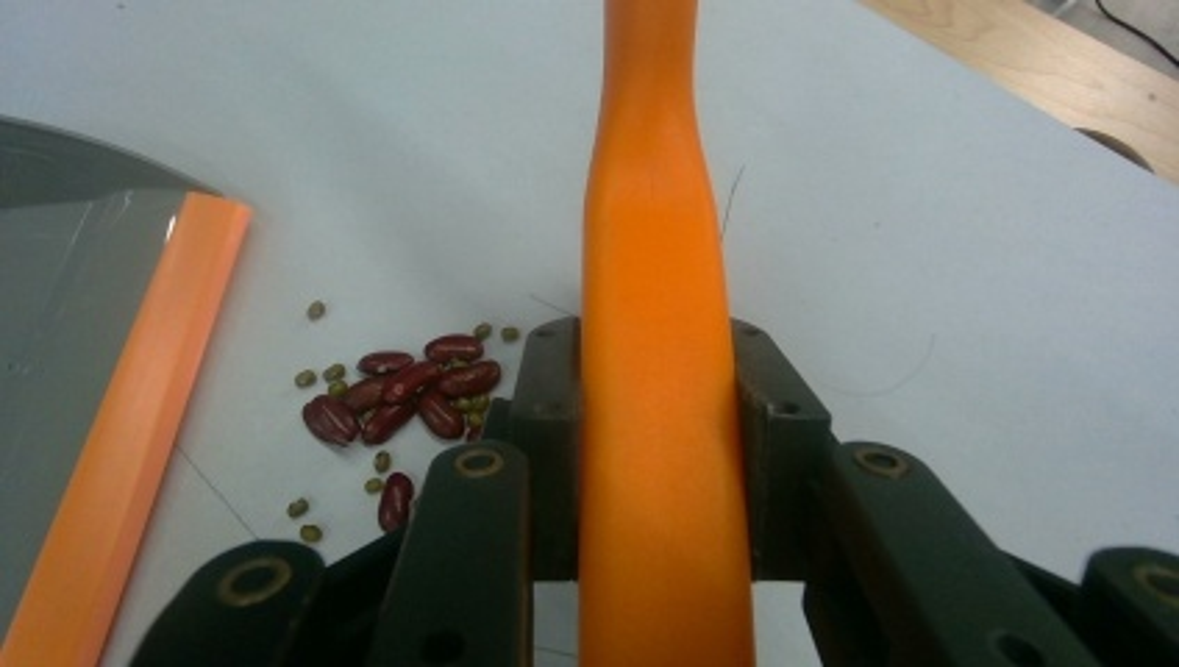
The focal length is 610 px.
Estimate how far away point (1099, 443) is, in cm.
18.0
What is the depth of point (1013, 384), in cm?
18.6
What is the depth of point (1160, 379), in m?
0.191
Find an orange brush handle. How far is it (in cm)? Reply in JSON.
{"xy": [665, 537], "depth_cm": 7.6}
